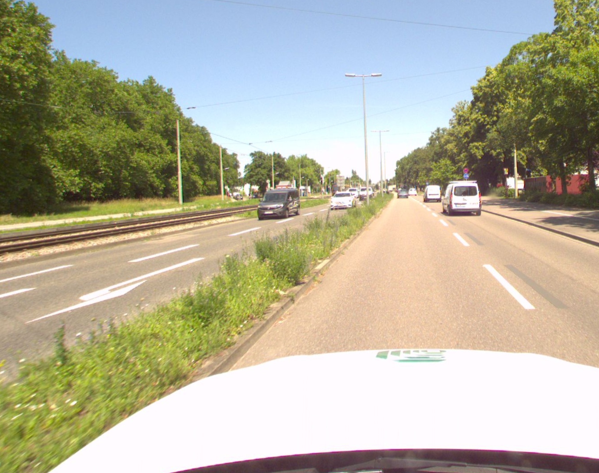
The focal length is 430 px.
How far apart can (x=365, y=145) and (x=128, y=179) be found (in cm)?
4732

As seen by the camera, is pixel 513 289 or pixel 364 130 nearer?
pixel 513 289

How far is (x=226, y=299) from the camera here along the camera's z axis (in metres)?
5.19

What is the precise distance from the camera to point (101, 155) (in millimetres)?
66141

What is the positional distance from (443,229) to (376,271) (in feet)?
25.5

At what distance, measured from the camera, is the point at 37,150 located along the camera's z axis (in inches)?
1629

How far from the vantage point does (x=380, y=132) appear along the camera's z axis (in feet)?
172

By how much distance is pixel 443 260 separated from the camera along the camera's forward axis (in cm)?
868

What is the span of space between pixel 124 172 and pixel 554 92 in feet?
191

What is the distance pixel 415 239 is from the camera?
1241 cm

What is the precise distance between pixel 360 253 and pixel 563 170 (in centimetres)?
2391

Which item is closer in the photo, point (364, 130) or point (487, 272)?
point (487, 272)

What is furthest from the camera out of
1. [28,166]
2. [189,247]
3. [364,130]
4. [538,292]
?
[28,166]

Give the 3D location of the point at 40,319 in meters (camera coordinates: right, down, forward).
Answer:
(-3.17, 0.99, 6.73)

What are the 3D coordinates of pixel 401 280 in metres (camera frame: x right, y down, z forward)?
(1.71, 0.73, 7.07)

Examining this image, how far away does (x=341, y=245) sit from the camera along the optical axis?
35.9ft

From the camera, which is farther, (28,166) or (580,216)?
(28,166)

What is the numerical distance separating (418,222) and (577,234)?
7.77 metres

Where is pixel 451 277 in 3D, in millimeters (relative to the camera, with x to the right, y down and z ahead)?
(2610, 714, 7082)

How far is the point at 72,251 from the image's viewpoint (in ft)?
49.6

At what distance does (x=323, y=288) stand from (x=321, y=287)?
140 mm

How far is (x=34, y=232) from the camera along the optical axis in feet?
76.9

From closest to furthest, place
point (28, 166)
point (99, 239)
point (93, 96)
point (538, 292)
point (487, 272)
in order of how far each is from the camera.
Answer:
1. point (538, 292)
2. point (487, 272)
3. point (99, 239)
4. point (28, 166)
5. point (93, 96)
